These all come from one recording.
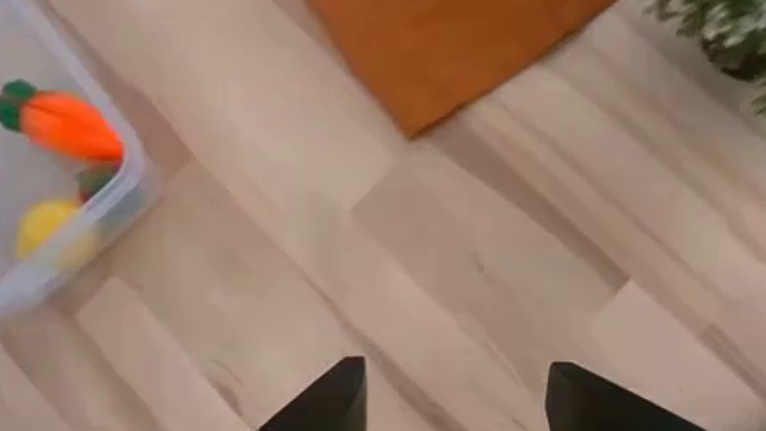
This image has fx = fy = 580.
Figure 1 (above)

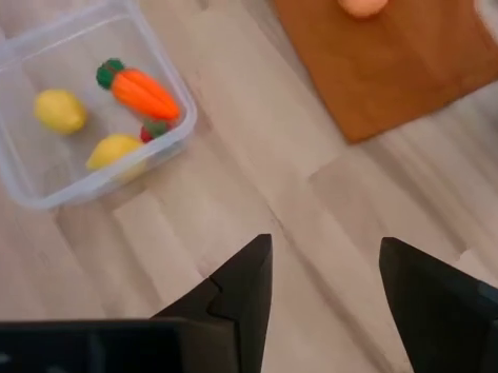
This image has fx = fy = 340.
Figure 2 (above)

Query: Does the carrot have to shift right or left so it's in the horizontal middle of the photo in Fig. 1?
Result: right
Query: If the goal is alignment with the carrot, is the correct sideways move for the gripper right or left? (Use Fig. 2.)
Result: left
